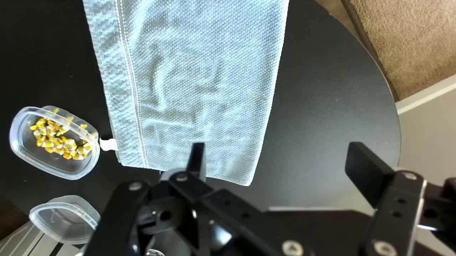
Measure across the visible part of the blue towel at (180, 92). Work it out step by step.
Actual span: about 33.4 cm
Edge pixels: (104, 92), (273, 92)
Apparent span = 273 - 104 = 169 px
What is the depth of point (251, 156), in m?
0.603
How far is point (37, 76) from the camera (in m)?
0.523
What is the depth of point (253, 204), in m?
0.709
